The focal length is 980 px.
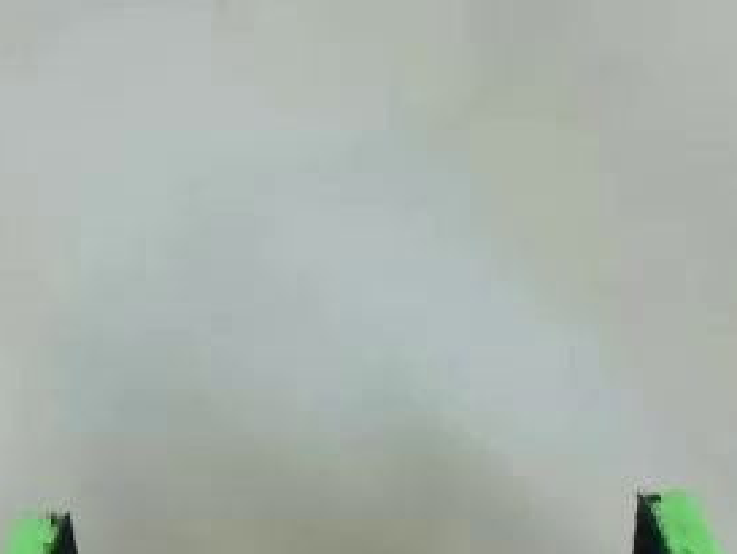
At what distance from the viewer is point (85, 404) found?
0.237 m

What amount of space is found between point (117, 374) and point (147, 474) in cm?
2.6

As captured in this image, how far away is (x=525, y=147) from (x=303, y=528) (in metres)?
0.117

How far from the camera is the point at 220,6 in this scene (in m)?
0.253

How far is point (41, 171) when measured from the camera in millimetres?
240

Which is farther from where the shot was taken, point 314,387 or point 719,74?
point 719,74

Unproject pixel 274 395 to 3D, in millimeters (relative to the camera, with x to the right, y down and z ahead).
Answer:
(-24, 30, 246)

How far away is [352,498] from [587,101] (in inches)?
4.98

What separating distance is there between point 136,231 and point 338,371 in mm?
63

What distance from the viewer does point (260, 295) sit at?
0.813ft

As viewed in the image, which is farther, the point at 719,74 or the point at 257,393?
the point at 719,74

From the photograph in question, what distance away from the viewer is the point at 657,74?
27.5 cm

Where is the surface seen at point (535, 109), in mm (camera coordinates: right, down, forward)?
(46, -46, 267)

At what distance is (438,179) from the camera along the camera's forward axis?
25.9 centimetres

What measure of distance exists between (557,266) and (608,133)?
1.63 inches

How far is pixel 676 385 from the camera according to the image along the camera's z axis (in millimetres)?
267

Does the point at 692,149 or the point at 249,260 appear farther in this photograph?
the point at 692,149

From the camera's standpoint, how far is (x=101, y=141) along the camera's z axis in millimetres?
244

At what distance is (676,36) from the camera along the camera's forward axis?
0.911 feet

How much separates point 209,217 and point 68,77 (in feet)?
0.172

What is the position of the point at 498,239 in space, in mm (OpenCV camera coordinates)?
(35, -10, 261)
